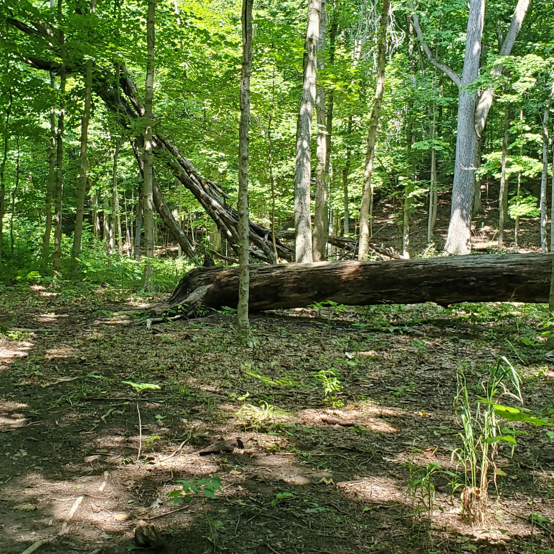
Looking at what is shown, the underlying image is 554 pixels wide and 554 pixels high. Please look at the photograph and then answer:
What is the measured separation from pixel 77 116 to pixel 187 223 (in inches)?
756

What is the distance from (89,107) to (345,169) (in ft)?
28.8

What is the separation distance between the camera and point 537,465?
329 cm

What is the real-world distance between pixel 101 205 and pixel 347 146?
47.5 ft

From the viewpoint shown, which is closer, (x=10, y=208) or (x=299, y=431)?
(x=299, y=431)

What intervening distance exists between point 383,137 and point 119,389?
1771 centimetres

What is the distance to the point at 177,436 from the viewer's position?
3.55 metres

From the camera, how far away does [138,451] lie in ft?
10.8

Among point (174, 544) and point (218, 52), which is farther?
point (218, 52)

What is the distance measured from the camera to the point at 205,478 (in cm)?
295

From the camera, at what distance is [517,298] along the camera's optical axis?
287 inches

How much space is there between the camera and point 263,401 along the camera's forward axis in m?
4.16

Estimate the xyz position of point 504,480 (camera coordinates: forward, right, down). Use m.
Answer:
(3.07, 1.47, 1.32)

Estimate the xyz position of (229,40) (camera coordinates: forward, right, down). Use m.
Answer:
(16.56, -1.67, -8.24)

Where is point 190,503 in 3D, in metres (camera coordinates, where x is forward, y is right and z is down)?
(2.69, -0.49, 1.28)

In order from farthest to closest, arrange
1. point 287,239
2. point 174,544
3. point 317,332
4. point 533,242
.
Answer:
point 533,242, point 287,239, point 317,332, point 174,544

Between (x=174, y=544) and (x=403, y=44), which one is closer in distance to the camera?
(x=174, y=544)

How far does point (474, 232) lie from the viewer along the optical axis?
24.0 m

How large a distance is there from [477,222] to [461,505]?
80.5ft

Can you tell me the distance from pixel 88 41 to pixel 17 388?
8.07 metres

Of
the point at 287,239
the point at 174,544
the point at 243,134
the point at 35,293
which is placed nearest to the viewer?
the point at 174,544

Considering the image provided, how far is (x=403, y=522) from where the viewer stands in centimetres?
259

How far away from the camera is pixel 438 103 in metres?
21.5
